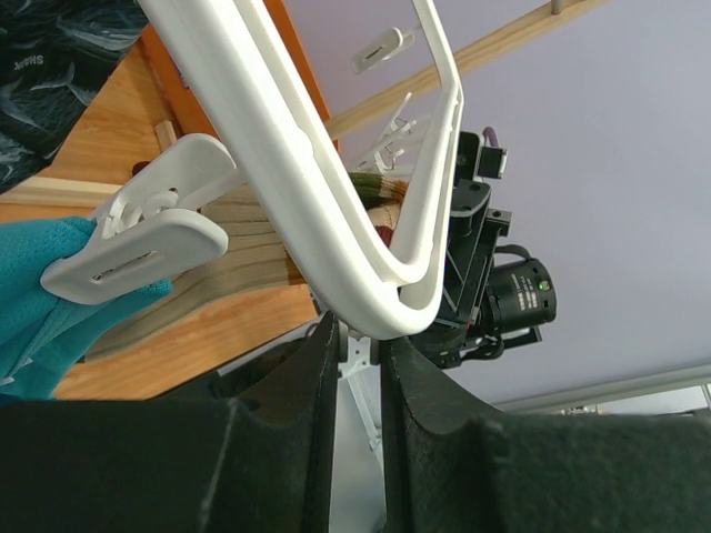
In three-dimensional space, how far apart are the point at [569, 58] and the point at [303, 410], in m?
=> Close to 0.819 metres.
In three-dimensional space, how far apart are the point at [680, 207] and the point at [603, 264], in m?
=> Close to 0.144 metres.
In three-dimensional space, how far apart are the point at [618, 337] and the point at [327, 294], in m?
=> Close to 0.813 metres.
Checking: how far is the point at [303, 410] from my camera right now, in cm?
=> It's 7.1 centimetres away.
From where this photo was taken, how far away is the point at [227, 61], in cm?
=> Looks like 8.1 centimetres.
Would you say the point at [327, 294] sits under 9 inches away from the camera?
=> Yes.
